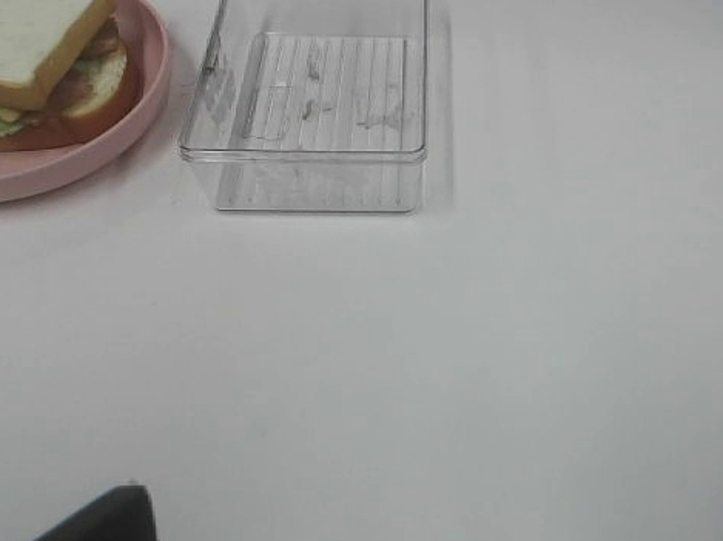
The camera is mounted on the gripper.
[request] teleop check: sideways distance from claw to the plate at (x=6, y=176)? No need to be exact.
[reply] left: 0.23 m
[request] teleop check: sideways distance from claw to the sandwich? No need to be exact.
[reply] left: 0.22 m
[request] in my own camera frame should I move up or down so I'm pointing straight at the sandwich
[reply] up
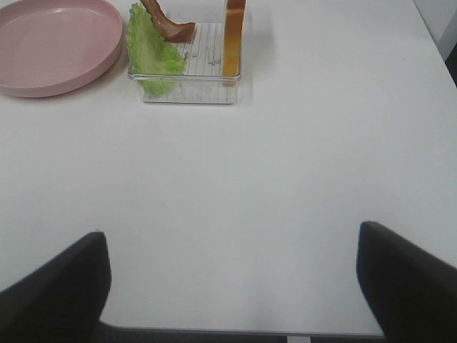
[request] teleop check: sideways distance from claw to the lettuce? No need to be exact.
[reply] left: 0.09 m
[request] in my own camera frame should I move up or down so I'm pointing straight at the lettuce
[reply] up
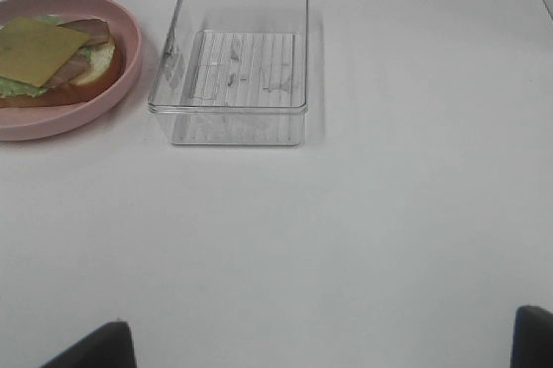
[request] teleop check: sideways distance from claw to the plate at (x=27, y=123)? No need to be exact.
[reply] left: 0.24 m
